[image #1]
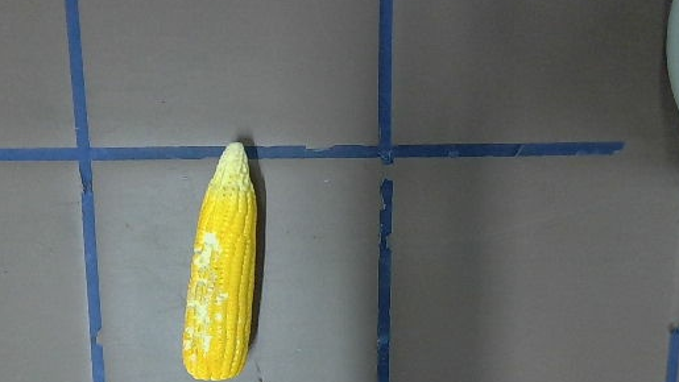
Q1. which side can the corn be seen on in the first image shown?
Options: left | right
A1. left

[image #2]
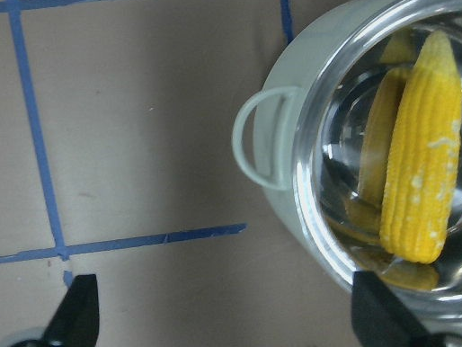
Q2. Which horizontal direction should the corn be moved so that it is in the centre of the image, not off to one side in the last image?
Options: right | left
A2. left

